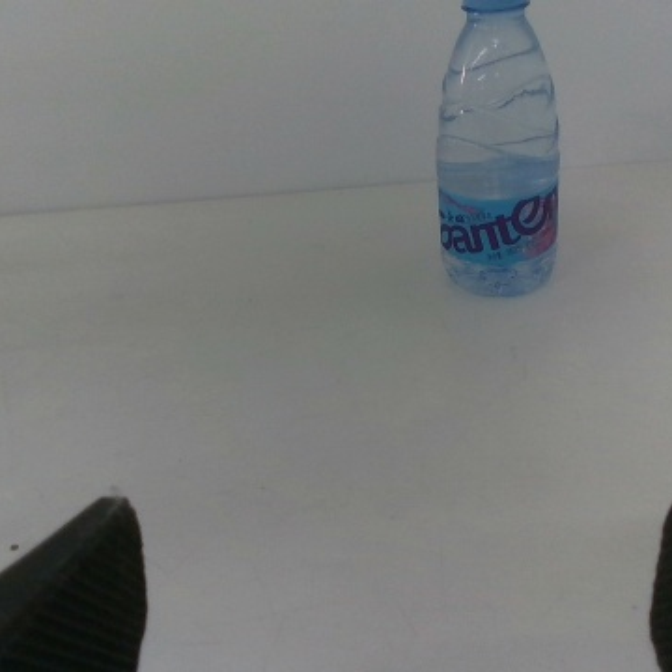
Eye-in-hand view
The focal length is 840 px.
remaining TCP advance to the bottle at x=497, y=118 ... 33 cm.
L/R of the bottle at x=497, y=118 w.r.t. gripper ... Right.
